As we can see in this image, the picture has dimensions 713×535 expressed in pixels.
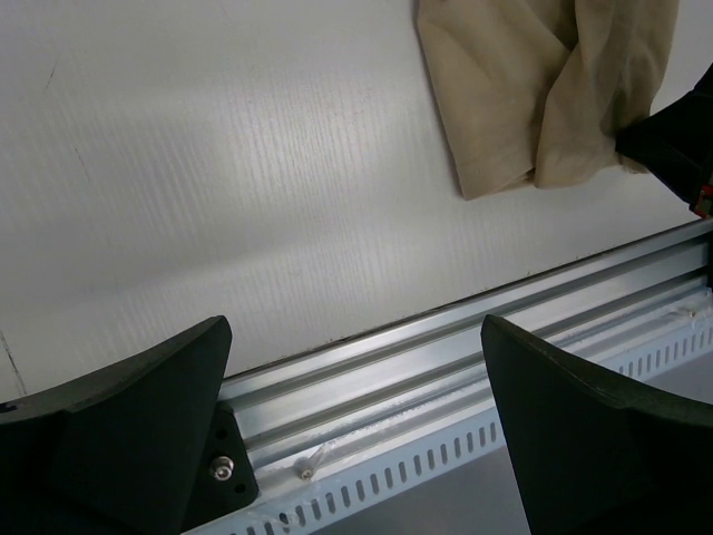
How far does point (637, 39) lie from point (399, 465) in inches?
12.89

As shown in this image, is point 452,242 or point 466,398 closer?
point 452,242

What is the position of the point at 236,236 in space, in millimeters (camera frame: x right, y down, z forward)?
(-67, -20, 237)

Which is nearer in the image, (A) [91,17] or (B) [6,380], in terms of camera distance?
(A) [91,17]

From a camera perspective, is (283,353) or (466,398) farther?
(466,398)

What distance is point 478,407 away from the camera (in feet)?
1.049

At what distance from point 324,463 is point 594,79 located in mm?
294

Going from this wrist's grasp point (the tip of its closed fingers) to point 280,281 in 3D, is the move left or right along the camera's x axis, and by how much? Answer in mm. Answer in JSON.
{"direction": "left", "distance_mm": 44}

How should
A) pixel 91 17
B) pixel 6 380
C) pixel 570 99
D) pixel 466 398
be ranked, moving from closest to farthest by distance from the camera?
pixel 91 17 < pixel 6 380 < pixel 570 99 < pixel 466 398

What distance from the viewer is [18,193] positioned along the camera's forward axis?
0.200 metres

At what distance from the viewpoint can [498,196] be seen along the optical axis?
288 mm

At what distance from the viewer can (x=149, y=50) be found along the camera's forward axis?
20.4cm

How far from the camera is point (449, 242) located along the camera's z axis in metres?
0.283

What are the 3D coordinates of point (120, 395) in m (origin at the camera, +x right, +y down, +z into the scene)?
(-0.046, 0.023, 0.083)

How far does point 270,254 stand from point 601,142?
0.746 feet

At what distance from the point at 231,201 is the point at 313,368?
0.363 feet

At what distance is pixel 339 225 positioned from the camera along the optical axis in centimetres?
25.5

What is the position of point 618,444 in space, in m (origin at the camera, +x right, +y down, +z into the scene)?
(0.043, 0.028, 0.072)

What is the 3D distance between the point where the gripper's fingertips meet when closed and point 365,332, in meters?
0.130

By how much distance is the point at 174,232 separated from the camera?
226 mm

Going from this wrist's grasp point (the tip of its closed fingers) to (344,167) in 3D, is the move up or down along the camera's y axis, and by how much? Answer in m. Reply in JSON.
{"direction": "up", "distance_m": 0.078}

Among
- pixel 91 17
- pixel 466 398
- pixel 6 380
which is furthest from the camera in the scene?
pixel 466 398

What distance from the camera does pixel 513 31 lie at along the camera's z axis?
0.836 ft

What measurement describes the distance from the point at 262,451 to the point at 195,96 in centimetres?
20.6

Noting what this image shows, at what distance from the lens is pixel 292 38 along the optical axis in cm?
22.3

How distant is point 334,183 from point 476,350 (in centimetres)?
15.5

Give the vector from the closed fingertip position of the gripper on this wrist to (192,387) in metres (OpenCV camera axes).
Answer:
(-0.044, 0.013, -0.032)
